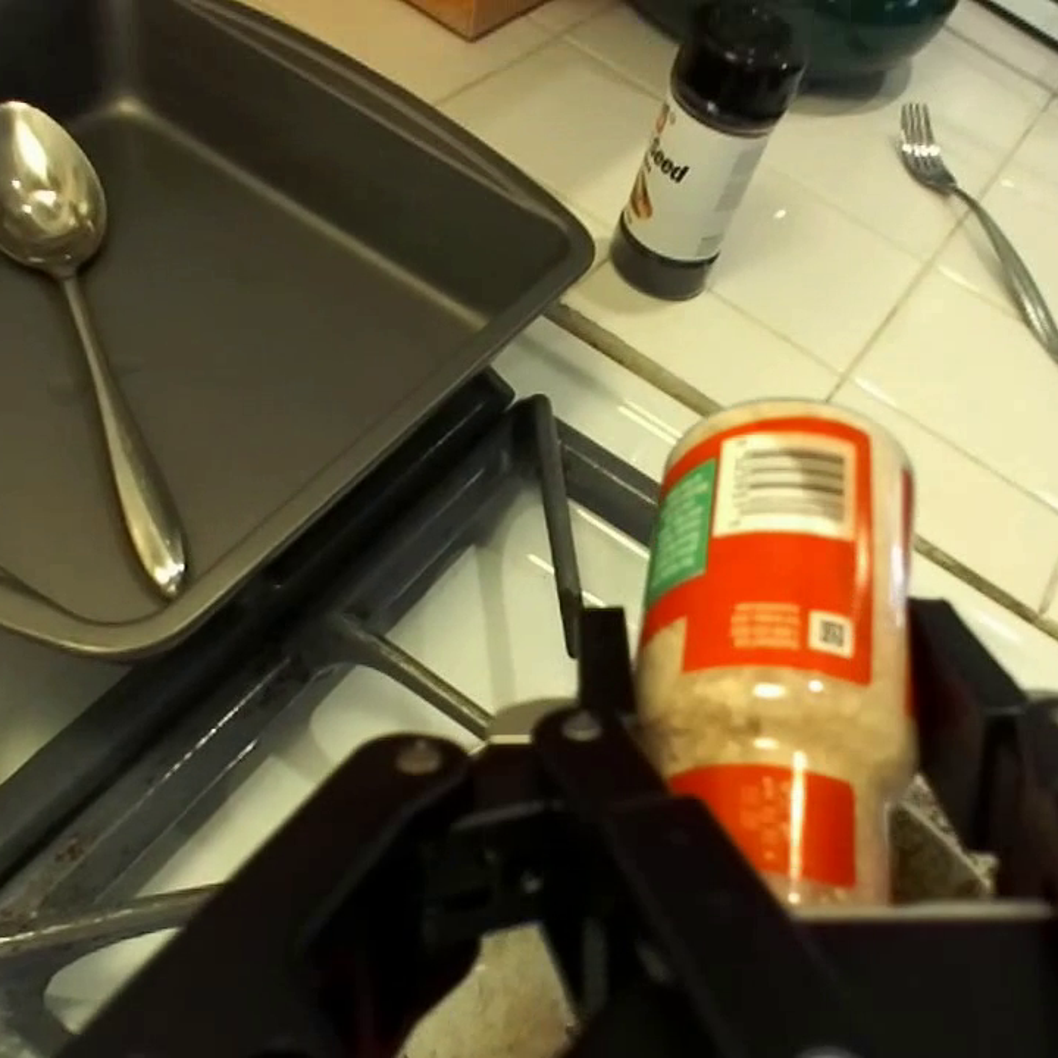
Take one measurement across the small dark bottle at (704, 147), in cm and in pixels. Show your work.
Physical span ≈ 4.1 cm
Endpoints: (654, 129), (756, 167)
Apparent span = √((756 - 654)² + (167 - 129)²) = 109 px
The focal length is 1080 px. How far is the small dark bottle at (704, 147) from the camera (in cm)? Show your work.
Depth = focal length · physical span / apparent span = 1080 · 4.1 / 109 = 40.6 cm
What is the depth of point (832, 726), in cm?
13.6
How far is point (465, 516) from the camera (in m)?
0.375
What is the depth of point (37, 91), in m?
0.384
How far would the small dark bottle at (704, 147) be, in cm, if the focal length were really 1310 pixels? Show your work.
Depth = focal length · physical span / apparent span = 1310 · 4.1 / 109 = 49.3 cm
